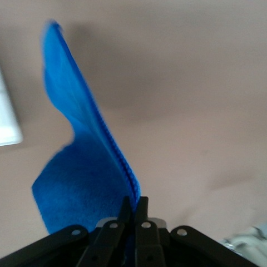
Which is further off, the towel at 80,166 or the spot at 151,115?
the spot at 151,115
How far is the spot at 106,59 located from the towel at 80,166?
27.3 cm
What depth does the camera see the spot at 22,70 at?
39.5 cm
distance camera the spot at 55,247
10.0 cm
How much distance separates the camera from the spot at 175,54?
45.1 cm
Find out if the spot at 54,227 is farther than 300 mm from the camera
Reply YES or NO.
NO
